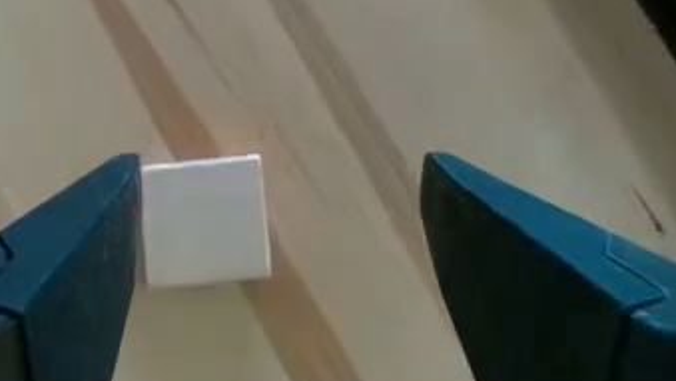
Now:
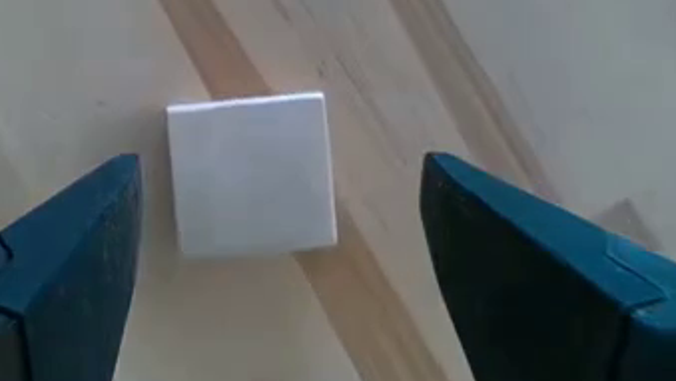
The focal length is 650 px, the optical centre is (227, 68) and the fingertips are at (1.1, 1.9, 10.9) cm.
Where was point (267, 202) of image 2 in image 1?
[216, 241]
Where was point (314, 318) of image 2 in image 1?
[255, 338]
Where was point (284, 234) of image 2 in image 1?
[232, 266]
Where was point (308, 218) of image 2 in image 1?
[249, 253]
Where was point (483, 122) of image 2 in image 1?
[390, 177]
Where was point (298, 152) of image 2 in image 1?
[241, 202]
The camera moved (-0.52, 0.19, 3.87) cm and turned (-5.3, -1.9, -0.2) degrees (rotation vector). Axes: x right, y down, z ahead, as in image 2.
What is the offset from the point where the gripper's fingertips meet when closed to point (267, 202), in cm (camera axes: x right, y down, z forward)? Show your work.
Same point in image 1: (216, 241)
Lens distortion: small
Corrected for the turn = (216, 241) rotated by (5.3, 1.9, 0.2) degrees = (237, 178)
Parallax in x = 237 − 267 = -30 px
Pixels from centre = 237 − 227 = 10 px
Depth = (focal length × move right − pixels from centre × move ahead) ÷ parallax = (650 × (-0.52) − 10 × 3.87) ÷ (-30) = (-338 − 38.7) ÷ (-30) = -376.7 ÷ (-30) = 12.6 cm
Right of the camera = (x − centre x) × depth ÷ focal length = (267 − 227) × 12.6 ÷ 650 = 0.8 cm
Down from the camera = (y − centre y) × depth ÷ focal length = (202 − 68) × 12.6 ÷ 650 = 2.6 cm
From the fingertips = (right, down, depth) − fingertips = (0.8, 2.6, 12.6) − (1.1, 1.9, 10.9) = (-0.3, 0.7, 1.7) cm
Would the fingertips close on that exact spot? maybe
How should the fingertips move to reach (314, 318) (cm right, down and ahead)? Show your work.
Same point in image 1: (255, 338)
Lens distortion: small
Corrected for the turn = (255, 338) rotated by (5.3, 1.9, 0.2) degrees = (275, 270)
Parallax in y = 270 − 318 = -48 px
Pixels from centre = 270 − 68 = 202 px
Depth = (focal length × move down − pixels from centre × move ahead) ÷ parallax = (650 × 0.19 − 202 × 3.87) ÷ (-48) = (123.5 − 781.74) ÷ (-48) = -658.24 ÷ (-48) = 13.7 cm
Right of the camera = (x − centre x) × depth ÷ focal length = (314 − 227) × 13.7 ÷ 650 = 1.8 cm
Down from the camera = (y − centre y) × depth ÷ focal length = (318 − 68) × 13.7 ÷ 650 = 5.3 cm
From the fingertips = (right, down, depth) − fingertips = (1.8, 5.3, 13.7) − (1.1, 1.9, 10.9) = (0.7, 3.4, 2.8) cm
Would the fingertips close on that exact spot? no
